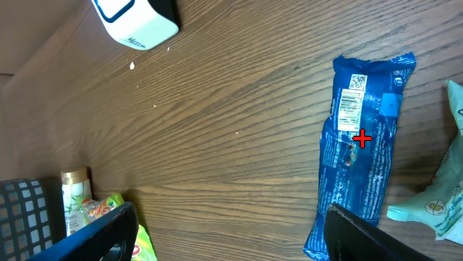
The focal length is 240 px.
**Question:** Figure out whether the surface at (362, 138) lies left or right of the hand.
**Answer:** Right

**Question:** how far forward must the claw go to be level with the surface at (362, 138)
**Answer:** 4.0 inches

